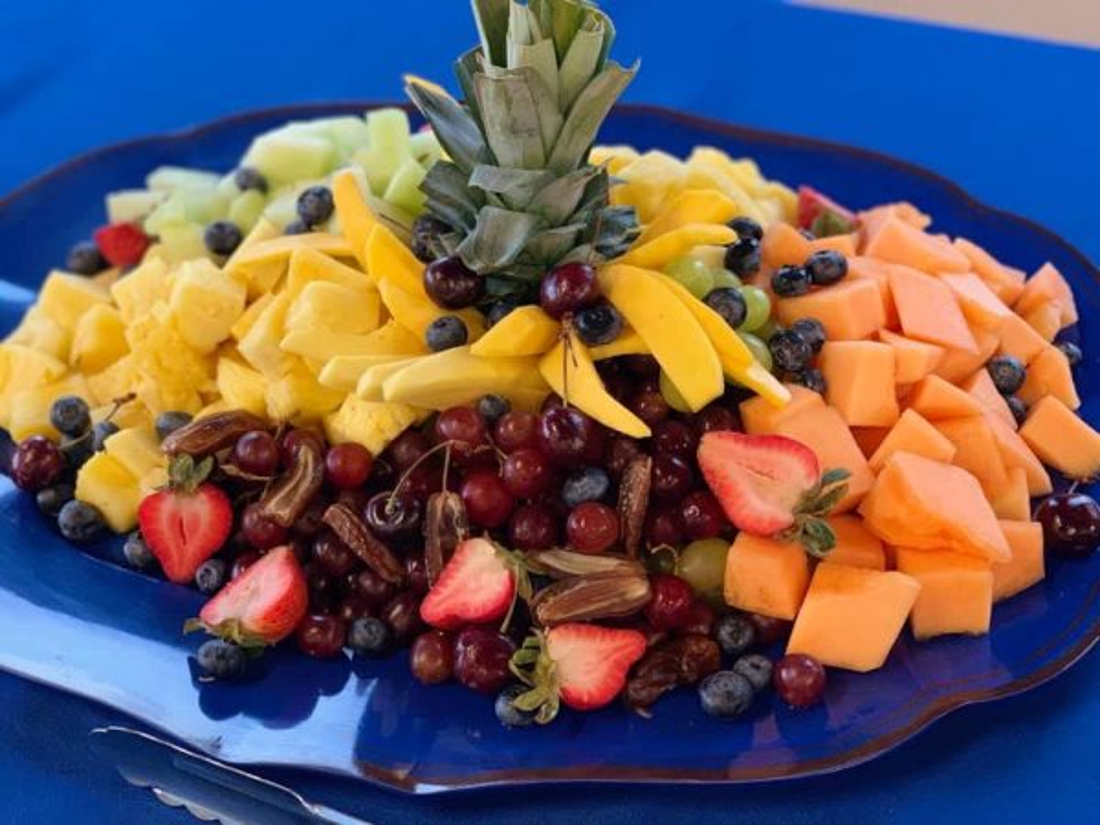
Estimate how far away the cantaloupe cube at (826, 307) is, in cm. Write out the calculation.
Edge pixels: (778, 319), (880, 290)
Actual span ~ 4.4 cm
Span in the image = sqrt((880 - 778)**2 + (319 - 290)**2) = 106 px
Focal length ~ 1050 px
Depth = focal length * actual span / span in the image = 1050 * 4.4 / 106 = 43.6 cm
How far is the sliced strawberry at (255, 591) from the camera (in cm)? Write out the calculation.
Edge pixels: (185, 631), (292, 547)
Actual span ~ 5.1 cm
Span in the image = sqrt((292 - 185)**2 + (631 - 547)**2) = 136 px
Depth = focal length * actual span / span in the image = 1050 * 5.1 / 136 = 39.4 cm
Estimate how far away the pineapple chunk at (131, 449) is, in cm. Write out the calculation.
Edge pixels: (118, 431), (165, 472)
Actual span ~ 2.7 cm
Span in the image = sqrt((165 - 118)**2 + (472 - 431)**2) = 62 px
Depth = focal length * actual span / span in the image = 1050 * 2.7 / 62 = 45.7 cm
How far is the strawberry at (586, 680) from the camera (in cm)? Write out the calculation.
Edge pixels: (511, 672), (647, 641)
Actual span ~ 4.9 cm
Span in the image = sqrt((647 - 511)**2 + (672 - 641)**2) = 139 px
Depth = focal length * actual span / span in the image = 1050 * 4.9 / 139 = 37.0 cm
